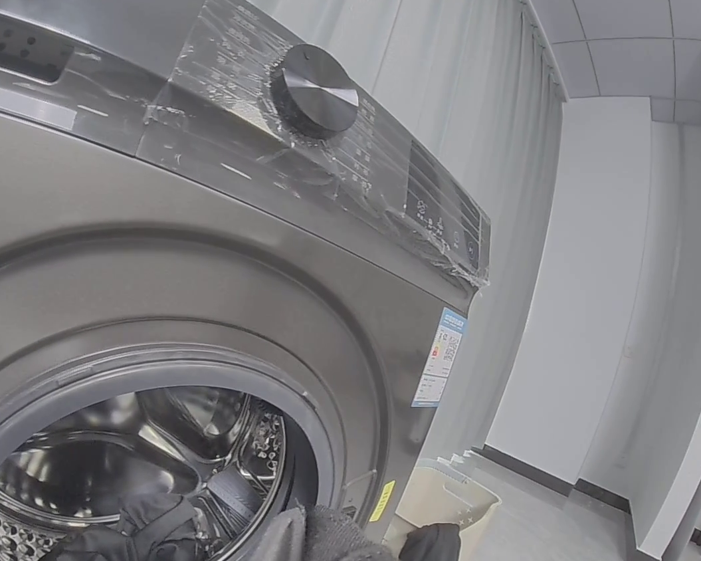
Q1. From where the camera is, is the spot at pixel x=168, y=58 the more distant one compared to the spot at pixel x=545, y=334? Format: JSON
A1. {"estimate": false}

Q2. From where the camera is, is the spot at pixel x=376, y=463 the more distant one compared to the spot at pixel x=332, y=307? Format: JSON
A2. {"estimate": true}

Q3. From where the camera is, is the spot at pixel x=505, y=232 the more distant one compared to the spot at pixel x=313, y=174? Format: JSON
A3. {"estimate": true}

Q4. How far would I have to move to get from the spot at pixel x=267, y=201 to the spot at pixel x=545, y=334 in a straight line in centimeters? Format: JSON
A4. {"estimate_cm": 253.3}

